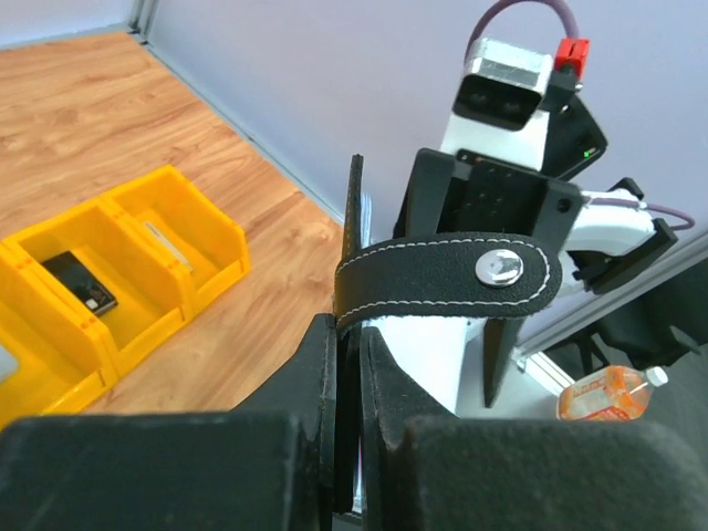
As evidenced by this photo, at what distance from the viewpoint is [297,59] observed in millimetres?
872

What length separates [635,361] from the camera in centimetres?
230.4

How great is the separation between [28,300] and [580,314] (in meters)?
0.87

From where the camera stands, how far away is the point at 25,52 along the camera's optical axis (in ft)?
2.42

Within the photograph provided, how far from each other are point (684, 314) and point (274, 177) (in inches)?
85.93

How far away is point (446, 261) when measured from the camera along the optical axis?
4.23 inches

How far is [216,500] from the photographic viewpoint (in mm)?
31

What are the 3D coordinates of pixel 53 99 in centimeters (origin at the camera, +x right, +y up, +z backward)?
(-45.2, 25.0, -71.4)

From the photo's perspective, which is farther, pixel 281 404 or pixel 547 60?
pixel 547 60

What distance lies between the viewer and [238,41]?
89.8cm

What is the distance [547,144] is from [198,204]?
482 millimetres

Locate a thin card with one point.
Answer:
(167, 242)

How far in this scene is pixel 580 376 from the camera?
254.2 centimetres

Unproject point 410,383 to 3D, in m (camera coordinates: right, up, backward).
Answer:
(0.011, -0.023, -0.093)

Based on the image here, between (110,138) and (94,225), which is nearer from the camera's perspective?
(94,225)

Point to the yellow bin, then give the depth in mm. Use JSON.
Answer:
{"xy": [210, 260], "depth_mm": 700}

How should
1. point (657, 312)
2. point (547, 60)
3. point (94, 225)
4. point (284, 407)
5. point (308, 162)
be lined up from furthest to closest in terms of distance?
point (657, 312) → point (308, 162) → point (94, 225) → point (547, 60) → point (284, 407)

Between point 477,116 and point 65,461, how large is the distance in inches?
10.63

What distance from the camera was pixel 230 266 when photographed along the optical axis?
656 mm

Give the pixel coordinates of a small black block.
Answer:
(79, 283)
